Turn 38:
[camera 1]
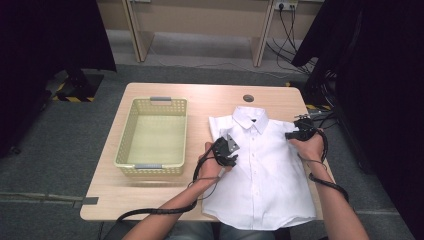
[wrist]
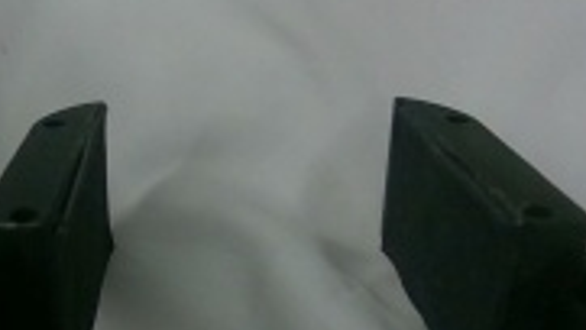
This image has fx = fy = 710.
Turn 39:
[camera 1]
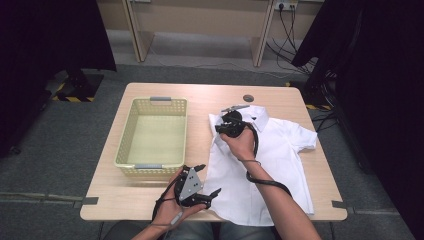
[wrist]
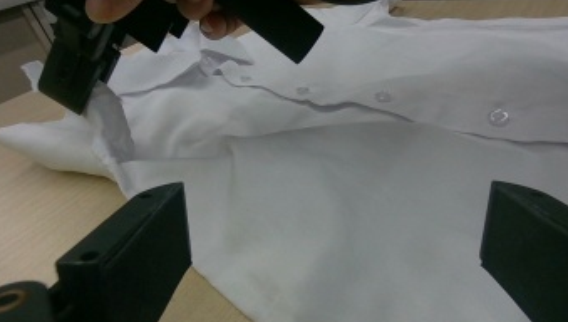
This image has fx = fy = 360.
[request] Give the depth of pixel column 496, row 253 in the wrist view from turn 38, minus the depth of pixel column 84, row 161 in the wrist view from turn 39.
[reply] -6.8 in
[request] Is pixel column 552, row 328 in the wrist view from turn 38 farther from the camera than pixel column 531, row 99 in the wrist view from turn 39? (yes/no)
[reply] no
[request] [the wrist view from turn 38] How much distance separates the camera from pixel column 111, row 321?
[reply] 3.6 in
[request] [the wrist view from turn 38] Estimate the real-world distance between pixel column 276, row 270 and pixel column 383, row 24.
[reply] 1.8 in
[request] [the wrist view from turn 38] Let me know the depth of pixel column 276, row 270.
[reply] 3.7 in
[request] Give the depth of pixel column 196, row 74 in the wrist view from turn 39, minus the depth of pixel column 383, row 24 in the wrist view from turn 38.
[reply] 9.1 in
